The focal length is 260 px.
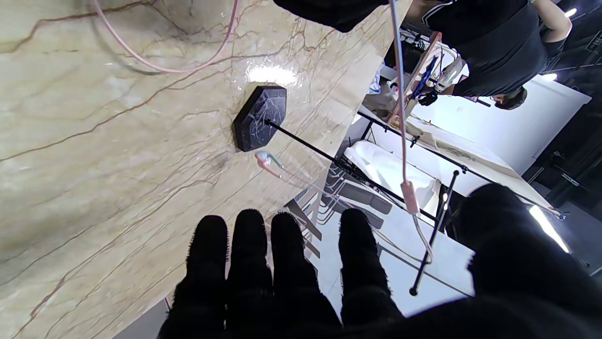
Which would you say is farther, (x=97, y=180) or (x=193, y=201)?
(x=193, y=201)

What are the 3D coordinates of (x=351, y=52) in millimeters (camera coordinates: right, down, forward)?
(98, -228, 500)

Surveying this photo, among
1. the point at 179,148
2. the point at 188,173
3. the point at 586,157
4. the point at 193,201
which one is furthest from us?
the point at 586,157

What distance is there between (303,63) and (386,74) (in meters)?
2.161

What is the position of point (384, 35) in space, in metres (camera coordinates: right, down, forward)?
(0.203, -0.325, 0.621)

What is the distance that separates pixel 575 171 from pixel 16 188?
4.268 metres

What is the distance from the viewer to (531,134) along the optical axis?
3.178 meters

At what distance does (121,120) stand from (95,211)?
3.30 inches

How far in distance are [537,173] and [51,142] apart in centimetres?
450.8

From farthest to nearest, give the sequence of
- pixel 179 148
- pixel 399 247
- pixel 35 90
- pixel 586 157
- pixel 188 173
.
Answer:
pixel 586 157 → pixel 399 247 → pixel 188 173 → pixel 179 148 → pixel 35 90

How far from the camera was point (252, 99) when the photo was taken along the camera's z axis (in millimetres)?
301

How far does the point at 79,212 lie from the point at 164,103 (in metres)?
0.107

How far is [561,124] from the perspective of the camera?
3.060 metres

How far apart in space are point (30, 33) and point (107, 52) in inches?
1.44

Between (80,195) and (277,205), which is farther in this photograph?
(277,205)

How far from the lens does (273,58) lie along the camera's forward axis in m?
0.301

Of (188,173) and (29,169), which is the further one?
(188,173)

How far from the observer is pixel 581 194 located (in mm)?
2728

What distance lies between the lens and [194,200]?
0.324 metres

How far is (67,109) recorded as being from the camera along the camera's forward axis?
15.5 centimetres

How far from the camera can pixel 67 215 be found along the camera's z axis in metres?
0.192

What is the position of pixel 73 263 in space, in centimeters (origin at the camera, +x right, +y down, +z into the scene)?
(-19.7, 8.1, 21.9)

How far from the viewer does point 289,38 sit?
30.8 cm
